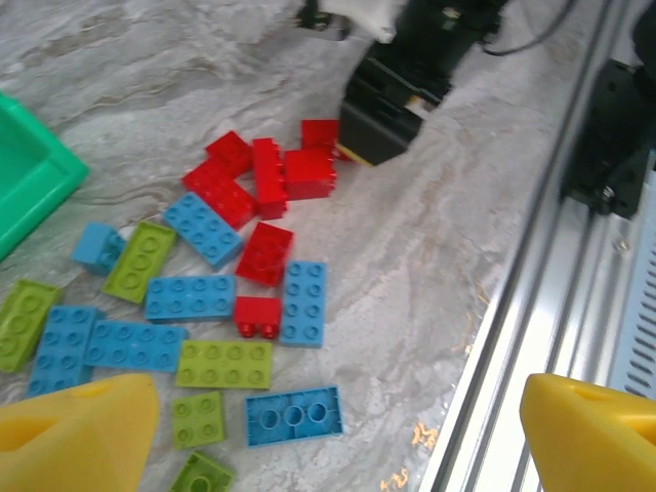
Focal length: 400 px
Prompt: Could you check if the blue brick at x=309, y=414 is to the left or right of the lime green brick at x=141, y=258 in this image?
Response: right

Prompt: i want the lime green brick at x=141, y=258 where the lime green lego at x=210, y=364 is. how far left/right, up/down and forward/back in camera terms? In centimeters, please. Positive means right and down and forward.
Response: (6.7, 7.3, -3.9)

Prompt: Image-space vertical direction of the blue brick at x=309, y=414 relative to the lime green brick at x=141, y=258: up or down?
Response: down

